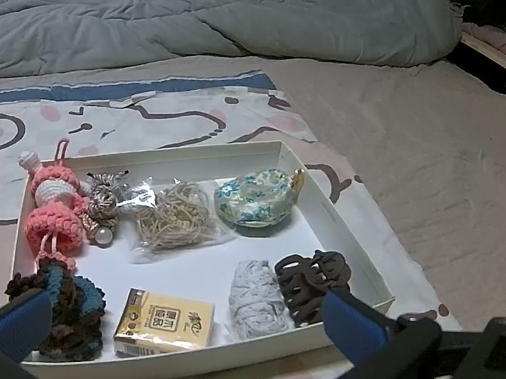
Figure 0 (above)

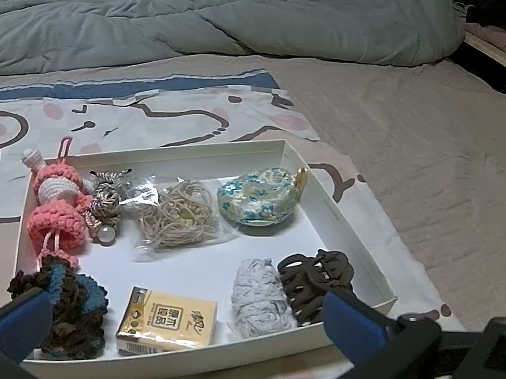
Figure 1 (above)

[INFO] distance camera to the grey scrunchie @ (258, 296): 33.0 cm.
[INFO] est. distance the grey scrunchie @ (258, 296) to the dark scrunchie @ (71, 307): 14.7 cm.
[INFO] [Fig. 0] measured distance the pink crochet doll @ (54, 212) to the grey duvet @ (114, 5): 61.1 cm.
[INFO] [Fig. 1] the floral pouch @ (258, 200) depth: 44.7 cm.
